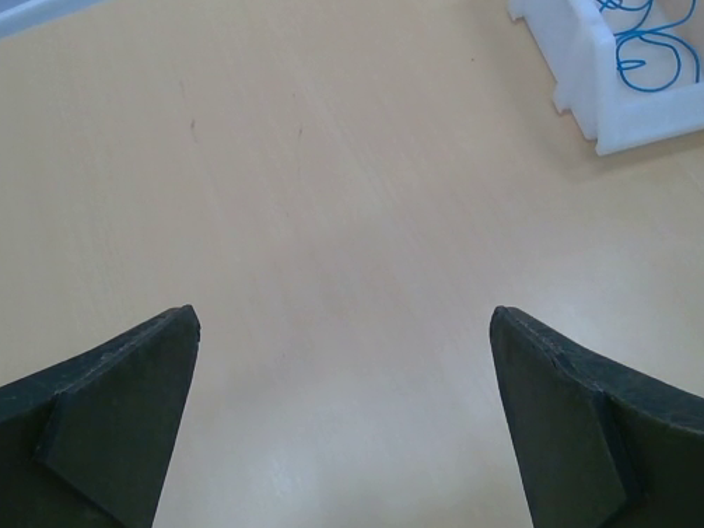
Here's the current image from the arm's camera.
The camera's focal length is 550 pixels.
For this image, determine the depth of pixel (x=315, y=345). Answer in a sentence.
Pixel (x=315, y=345) appears at a camera distance of 12.9 in.
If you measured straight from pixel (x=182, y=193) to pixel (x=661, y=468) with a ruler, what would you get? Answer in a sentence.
The distance separating pixel (x=182, y=193) and pixel (x=661, y=468) is roughly 13.8 in.
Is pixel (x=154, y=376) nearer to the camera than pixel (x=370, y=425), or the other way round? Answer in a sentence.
Of pixel (x=370, y=425) and pixel (x=154, y=376), the shallower in depth is pixel (x=154, y=376).
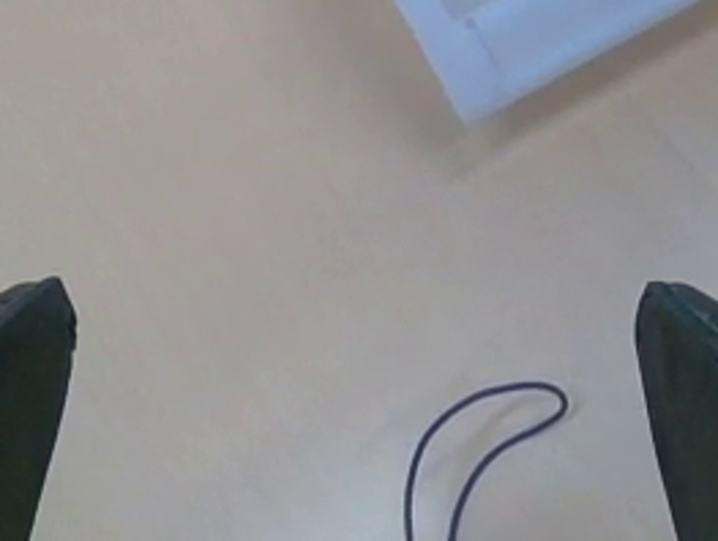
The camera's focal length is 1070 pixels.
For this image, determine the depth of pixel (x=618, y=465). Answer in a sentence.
Pixel (x=618, y=465) appears at a camera distance of 11.6 in.
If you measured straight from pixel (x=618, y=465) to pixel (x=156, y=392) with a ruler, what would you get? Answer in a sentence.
The distance separating pixel (x=618, y=465) and pixel (x=156, y=392) is roughly 5.5 in.
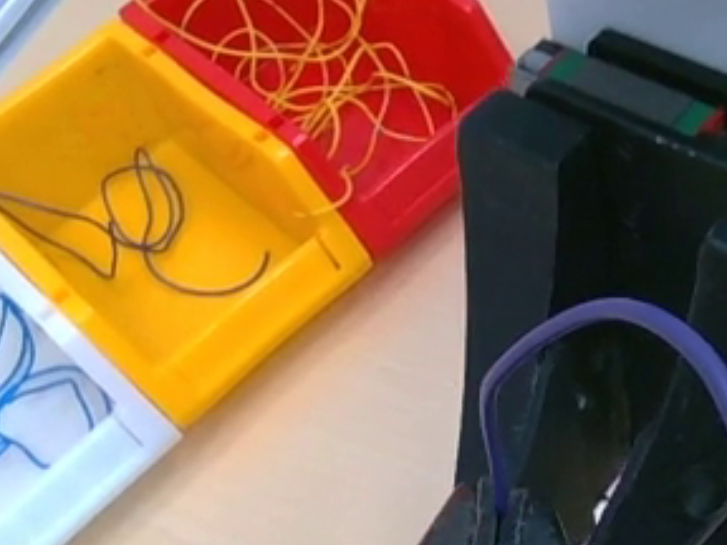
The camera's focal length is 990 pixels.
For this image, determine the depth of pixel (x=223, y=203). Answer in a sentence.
Pixel (x=223, y=203) appears at a camera distance of 22.1 in.
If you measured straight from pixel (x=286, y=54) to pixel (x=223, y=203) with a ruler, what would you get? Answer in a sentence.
The distance separating pixel (x=286, y=54) and pixel (x=223, y=203) is roughly 3.7 in.
